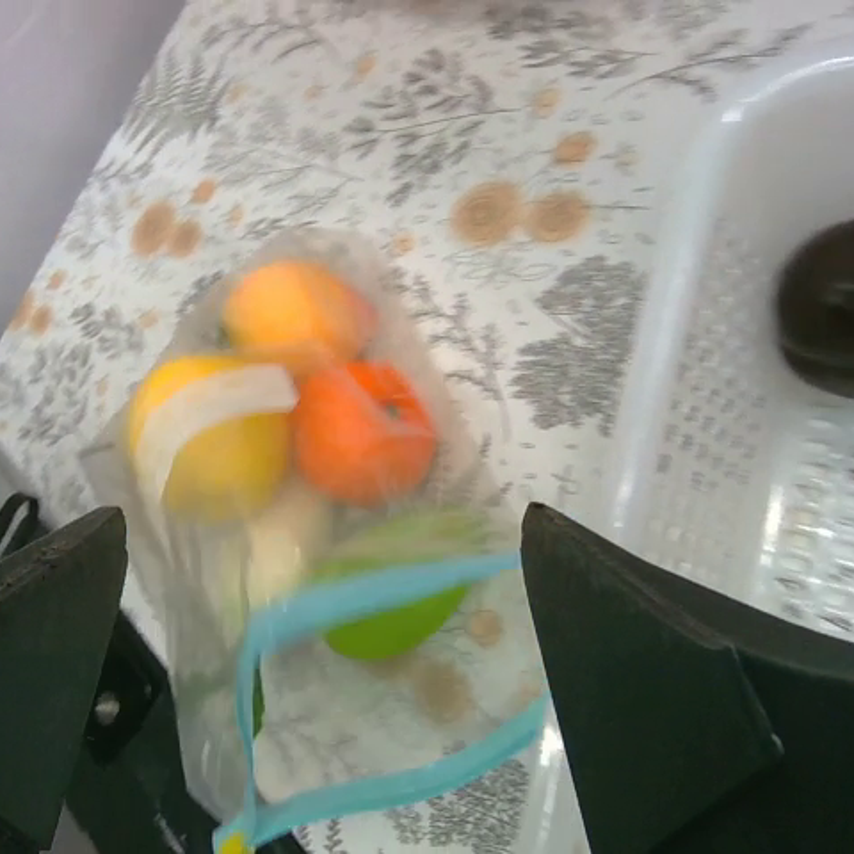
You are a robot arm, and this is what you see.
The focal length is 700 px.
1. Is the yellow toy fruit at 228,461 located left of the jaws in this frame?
yes
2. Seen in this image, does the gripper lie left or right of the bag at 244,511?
right
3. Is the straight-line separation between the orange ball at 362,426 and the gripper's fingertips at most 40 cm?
yes
